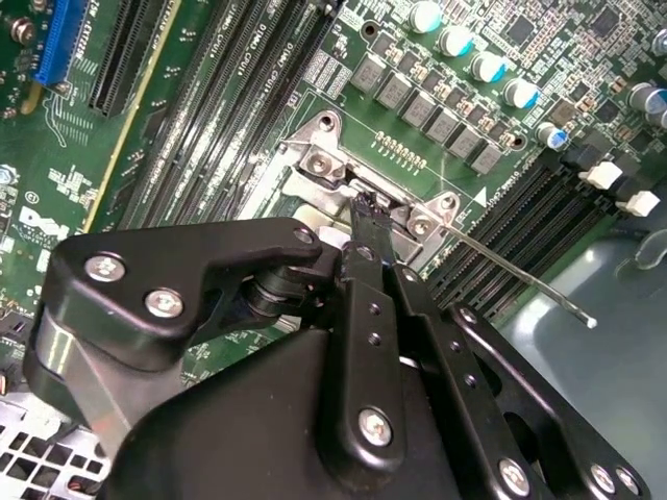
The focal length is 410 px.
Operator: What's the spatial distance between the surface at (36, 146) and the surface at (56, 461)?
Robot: ~0.196 m
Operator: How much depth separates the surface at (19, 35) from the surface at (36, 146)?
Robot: ~0.041 m
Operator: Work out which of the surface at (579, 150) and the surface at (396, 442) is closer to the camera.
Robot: the surface at (396, 442)
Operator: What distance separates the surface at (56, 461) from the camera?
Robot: ~0.242 m
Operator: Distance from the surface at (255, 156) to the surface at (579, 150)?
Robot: ~0.110 m
